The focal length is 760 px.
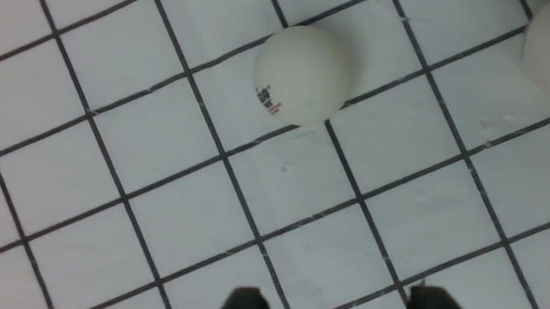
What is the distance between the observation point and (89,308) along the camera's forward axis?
33.0 cm

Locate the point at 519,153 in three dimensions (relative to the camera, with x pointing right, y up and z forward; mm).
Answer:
(100, 1, 308)

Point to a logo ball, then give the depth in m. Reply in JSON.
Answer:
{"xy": [301, 75], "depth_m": 0.287}

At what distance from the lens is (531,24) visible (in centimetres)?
28.9

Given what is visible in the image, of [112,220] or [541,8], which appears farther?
[112,220]

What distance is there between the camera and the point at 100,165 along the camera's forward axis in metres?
0.334

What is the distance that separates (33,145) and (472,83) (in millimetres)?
190

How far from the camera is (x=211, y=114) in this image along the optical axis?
1.077 ft

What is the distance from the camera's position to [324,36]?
0.299 metres

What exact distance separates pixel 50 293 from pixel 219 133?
0.326 ft

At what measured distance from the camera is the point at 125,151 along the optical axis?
33.3cm

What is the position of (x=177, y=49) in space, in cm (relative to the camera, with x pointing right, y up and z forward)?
(-4.2, 4.5, 33.1)

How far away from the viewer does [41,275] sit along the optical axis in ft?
1.097

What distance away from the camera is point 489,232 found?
0.308 m

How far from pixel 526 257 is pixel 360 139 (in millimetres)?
83

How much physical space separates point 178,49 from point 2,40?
79 mm
